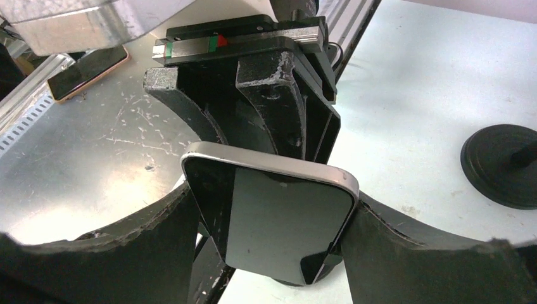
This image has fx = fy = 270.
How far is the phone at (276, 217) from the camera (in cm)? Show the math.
Physical span ~ 6.6 cm
Opposite edges: (196, 201), (341, 231)
Span in pixels = sqrt((341 - 196)**2 + (231 - 201)**2) = 148 px
Depth = focal length * physical span / span in pixels = 270 * 6.6 / 148 = 12.0 cm
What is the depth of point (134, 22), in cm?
6.5
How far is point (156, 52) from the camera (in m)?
0.128
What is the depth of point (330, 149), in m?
0.183
